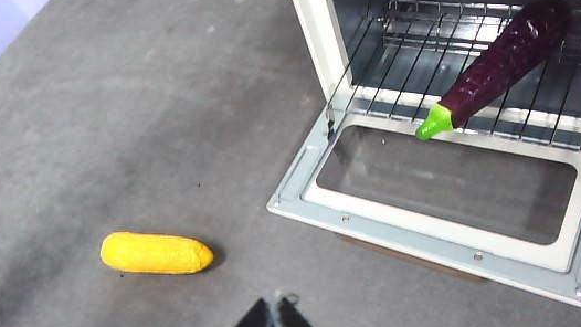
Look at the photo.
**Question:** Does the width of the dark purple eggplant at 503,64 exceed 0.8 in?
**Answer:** Yes

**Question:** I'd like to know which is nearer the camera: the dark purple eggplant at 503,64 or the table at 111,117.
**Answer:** The dark purple eggplant is closest.

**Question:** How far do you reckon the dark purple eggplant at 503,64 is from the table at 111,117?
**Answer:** About 52.1 cm apart.

